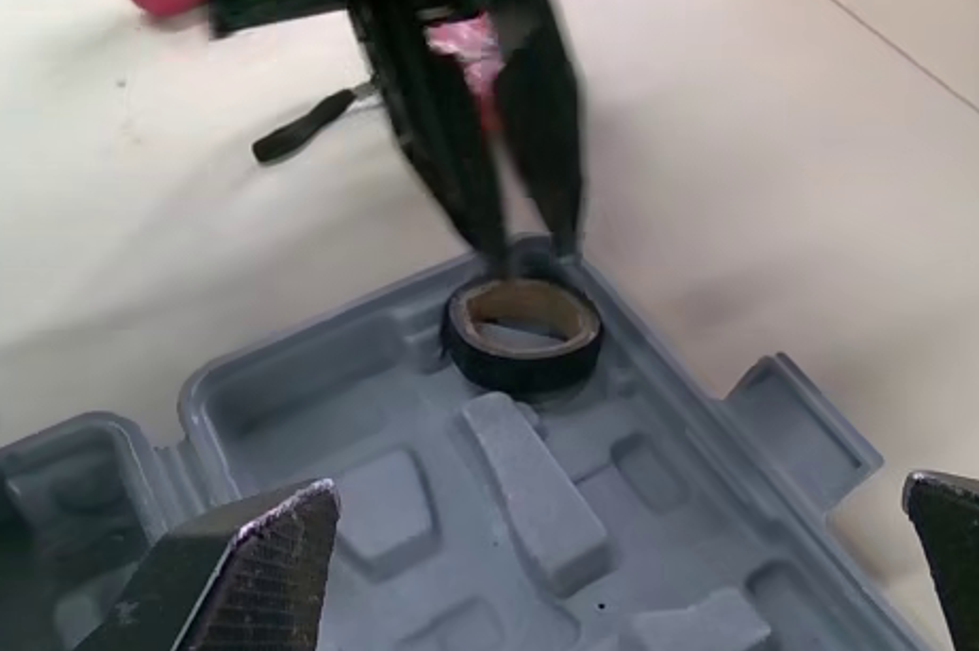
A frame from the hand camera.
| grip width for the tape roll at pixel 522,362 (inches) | 1.8 |
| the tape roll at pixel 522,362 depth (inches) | 8.8 |
